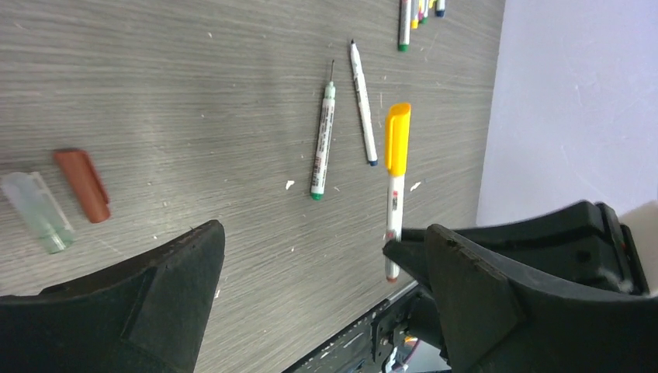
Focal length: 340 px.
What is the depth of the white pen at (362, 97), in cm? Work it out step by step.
True size: about 13.0 cm
Opposite edges: (352, 40), (374, 165)
Size in the image = sqrt((374 - 352)^2 + (165 - 40)^2) = 127 px
Depth = focal length * true size / size in the image = 340 * 13.0 / 127 = 34.8 cm
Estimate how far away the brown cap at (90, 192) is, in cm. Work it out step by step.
True size: about 4.1 cm
Opposite edges: (67, 150), (105, 218)
Size in the image = sqrt((105 - 67)^2 + (218 - 150)^2) = 78 px
Depth = focal length * true size / size in the image = 340 * 4.1 / 78 = 17.9 cm
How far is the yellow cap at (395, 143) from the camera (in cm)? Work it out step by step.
True size: about 4.1 cm
Opposite edges: (393, 176), (399, 104)
Size in the image = sqrt((399 - 393)^2 + (176 - 104)^2) = 72 px
Depth = focal length * true size / size in the image = 340 * 4.1 / 72 = 19.4 cm
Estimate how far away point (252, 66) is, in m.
0.246
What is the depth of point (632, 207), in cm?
54.7
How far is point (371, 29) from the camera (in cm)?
33.7
